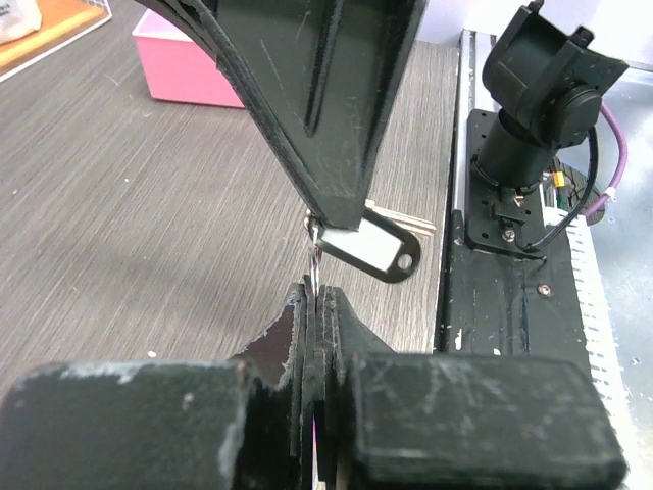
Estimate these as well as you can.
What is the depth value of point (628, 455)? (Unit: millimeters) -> 31 mm
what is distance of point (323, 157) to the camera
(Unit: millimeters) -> 129 mm
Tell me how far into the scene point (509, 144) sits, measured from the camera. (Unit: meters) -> 0.345 m
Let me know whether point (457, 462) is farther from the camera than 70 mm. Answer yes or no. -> no
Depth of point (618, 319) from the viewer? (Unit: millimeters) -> 317 mm
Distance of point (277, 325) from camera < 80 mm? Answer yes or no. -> no
